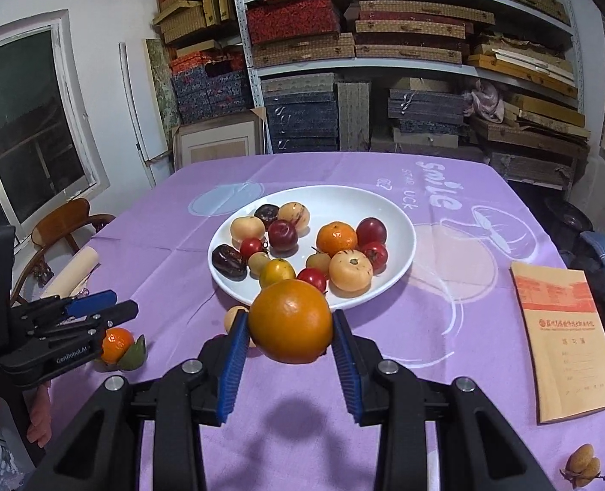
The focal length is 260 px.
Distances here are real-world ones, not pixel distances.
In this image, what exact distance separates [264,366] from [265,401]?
0.116 ft

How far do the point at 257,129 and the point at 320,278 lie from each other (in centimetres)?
125.9

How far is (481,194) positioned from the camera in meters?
0.438

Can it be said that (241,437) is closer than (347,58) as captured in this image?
Yes

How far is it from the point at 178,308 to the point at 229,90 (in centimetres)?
148.1

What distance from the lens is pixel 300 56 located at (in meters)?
1.067

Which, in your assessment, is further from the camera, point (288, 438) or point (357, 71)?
point (357, 71)

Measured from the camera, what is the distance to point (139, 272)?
35.6 cm

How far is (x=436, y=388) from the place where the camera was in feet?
0.218

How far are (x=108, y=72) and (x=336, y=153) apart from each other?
139.3 centimetres

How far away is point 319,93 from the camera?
1201 mm

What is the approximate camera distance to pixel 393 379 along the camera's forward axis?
0.067 metres

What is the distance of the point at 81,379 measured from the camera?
197 millimetres

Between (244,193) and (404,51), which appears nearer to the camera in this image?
(244,193)

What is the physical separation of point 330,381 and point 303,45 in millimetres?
1370

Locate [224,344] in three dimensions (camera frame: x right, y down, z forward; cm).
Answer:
(-2.7, 3.5, 8.6)

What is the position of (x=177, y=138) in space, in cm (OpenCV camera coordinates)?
(-77.8, -68.1, 143.2)

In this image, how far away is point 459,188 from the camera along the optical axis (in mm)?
462

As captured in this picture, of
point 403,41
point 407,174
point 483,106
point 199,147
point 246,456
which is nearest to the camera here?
point 246,456

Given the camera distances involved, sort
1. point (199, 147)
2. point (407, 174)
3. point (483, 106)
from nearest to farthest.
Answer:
point (407, 174), point (483, 106), point (199, 147)

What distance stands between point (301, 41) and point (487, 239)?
123.2 centimetres

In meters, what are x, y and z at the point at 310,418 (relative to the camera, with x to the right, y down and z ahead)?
(0.008, 0.137, 0.177)

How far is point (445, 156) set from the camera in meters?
1.154
